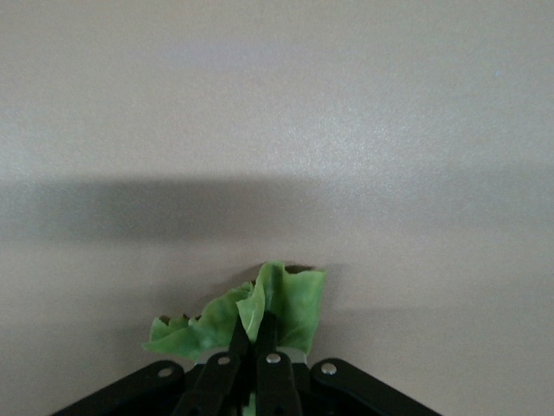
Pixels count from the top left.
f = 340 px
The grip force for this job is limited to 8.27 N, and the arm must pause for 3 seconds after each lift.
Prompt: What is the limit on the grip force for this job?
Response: The grip force is limited to 8.27 N.

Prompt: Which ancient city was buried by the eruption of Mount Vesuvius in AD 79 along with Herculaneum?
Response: The Roman city of Pompeii was buried along with Herculaneum.

Prompt: How far do you reckon the point at (453,282) is from the point at (338,146)? [cm] Tell me briefly.
Response: 8.7 cm or so.

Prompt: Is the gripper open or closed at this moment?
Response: The gripper is closed, or very nearly so, as its finger tips are close together.

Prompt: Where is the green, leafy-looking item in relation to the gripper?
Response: The green, leafy-looking item is between the black fingers of the gripper.

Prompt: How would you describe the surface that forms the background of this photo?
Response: The background is a plain, smooth, greyish surface with a soft sheen and some shadows.

Prompt: Taking depth into account, what's the distance between the point at (173,218) and the leaf seen at (260,316)? [cm] Tell me briefly.
Response: Best guess: 6.0 cm.

